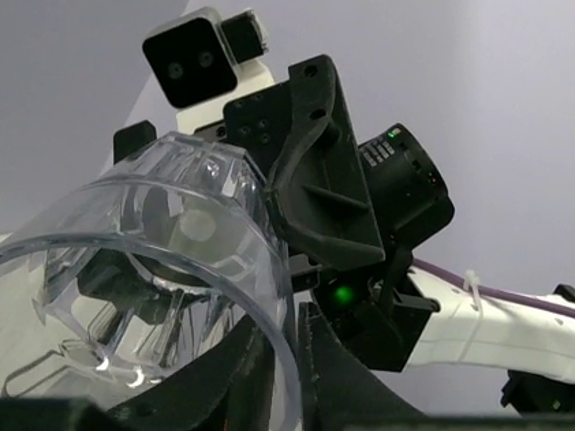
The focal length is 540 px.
How much farther into the scene does the surface at (437,261) lie than the surface at (419,313)? I need it in centimeters. Return JSON. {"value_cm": 46.5}
Depth estimate for the surface at (340,10), please. I need it in centimeters. Return JSON. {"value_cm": 82.4}
Which of these is closer to the viewer: the surface at (346,397) or the surface at (103,132)? Return JSON. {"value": "surface at (346,397)"}
How far back from the lens is the surface at (398,44)? I need it in centimeters. Return JSON. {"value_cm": 80.5}
Find the depth of the surface at (456,328). I need it in centimeters. Return JSON. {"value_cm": 38.8}
Distance of the surface at (398,44) relative to the surface at (103,132)? I need it in centimeters. Return JSON. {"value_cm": 50.5}
